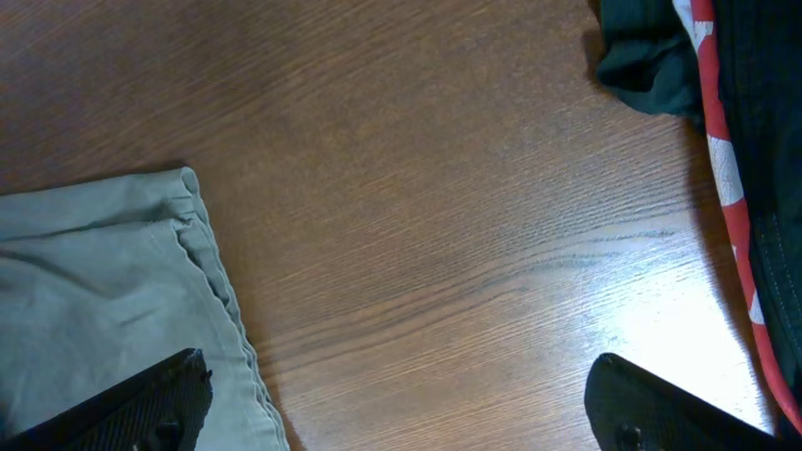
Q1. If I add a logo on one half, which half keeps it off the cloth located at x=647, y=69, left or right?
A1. Left.

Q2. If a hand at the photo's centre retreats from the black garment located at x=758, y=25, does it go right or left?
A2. Left.

